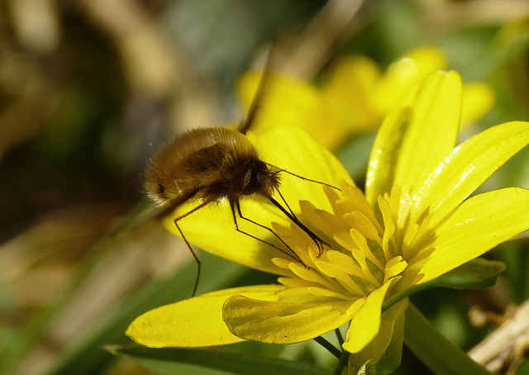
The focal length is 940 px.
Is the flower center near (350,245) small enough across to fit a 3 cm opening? Yes
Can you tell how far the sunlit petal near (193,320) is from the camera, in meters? 0.069
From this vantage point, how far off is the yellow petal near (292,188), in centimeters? 8.0
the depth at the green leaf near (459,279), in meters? 0.065
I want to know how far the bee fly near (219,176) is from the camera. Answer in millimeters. 72
